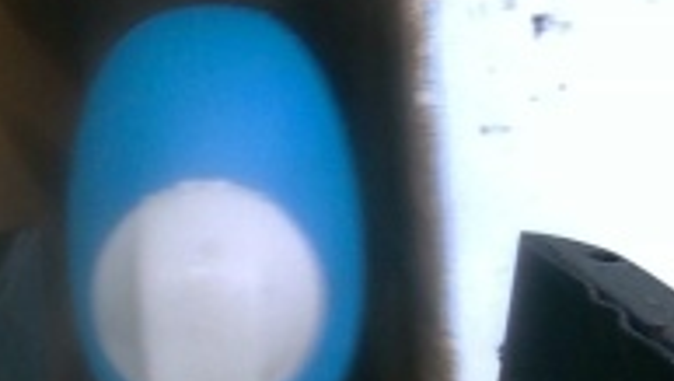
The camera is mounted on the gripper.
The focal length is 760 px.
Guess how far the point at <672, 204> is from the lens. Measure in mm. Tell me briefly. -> 313 millimetres.
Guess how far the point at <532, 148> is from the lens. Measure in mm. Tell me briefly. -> 306 millimetres.
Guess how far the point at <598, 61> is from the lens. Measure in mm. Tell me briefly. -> 306 millimetres.
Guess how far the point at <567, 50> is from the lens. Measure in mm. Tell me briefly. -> 304 millimetres.
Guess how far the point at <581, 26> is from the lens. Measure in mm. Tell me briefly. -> 304 millimetres.
